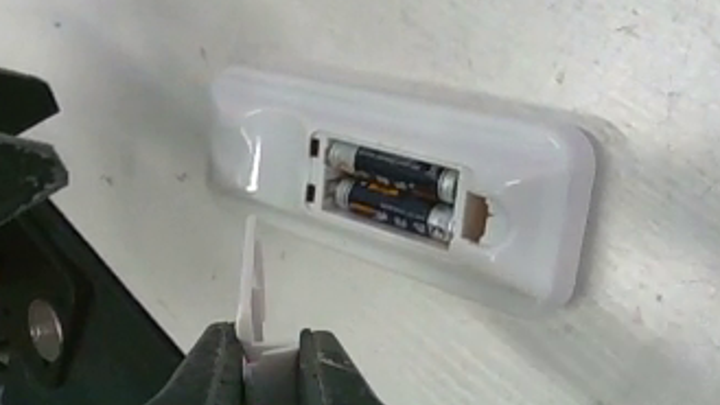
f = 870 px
[request] Ignore everything else; how wide is the remote located at (x=530, y=206)?
[reply] It measures about 1.9 inches.
